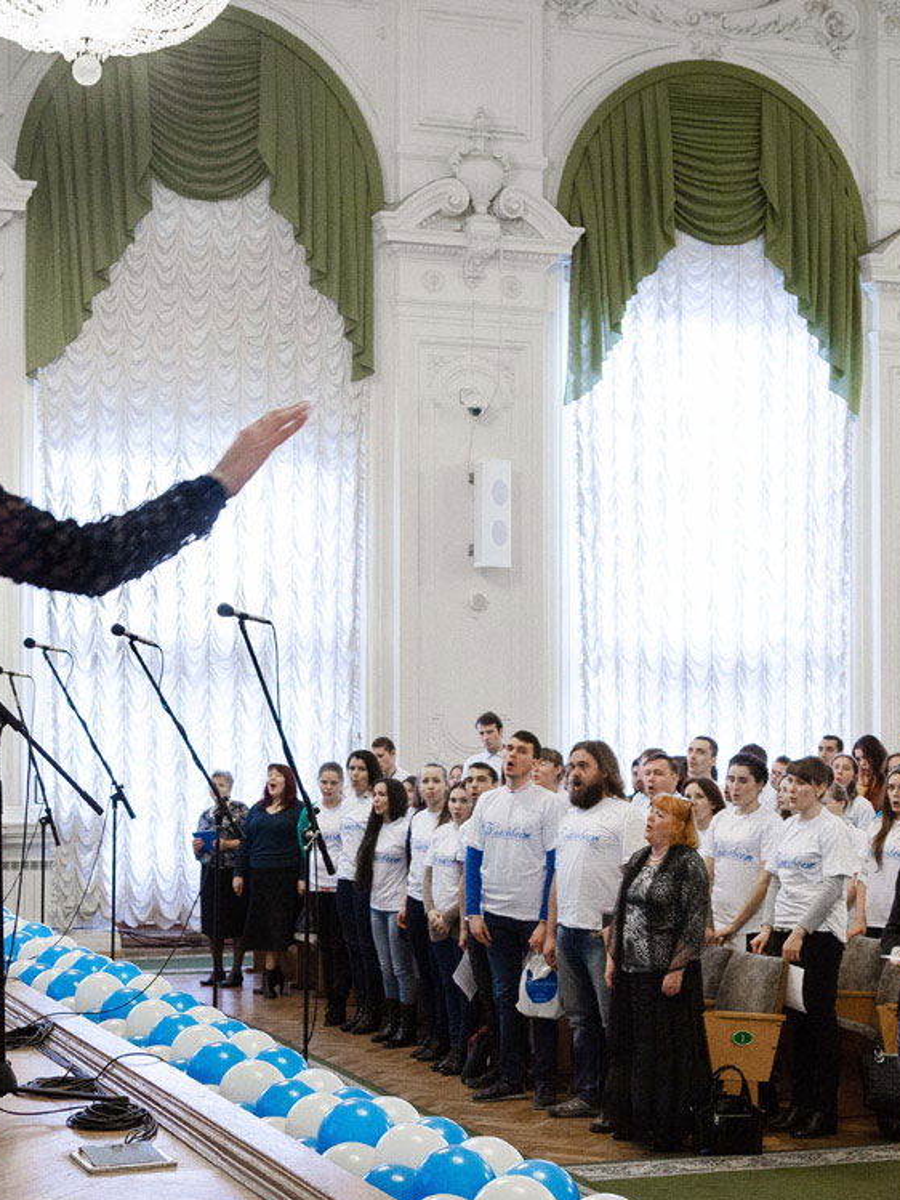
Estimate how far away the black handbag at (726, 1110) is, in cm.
675.4
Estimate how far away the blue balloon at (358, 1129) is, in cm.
398.6
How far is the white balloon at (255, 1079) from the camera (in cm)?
458.6
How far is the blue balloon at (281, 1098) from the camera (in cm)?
444.5
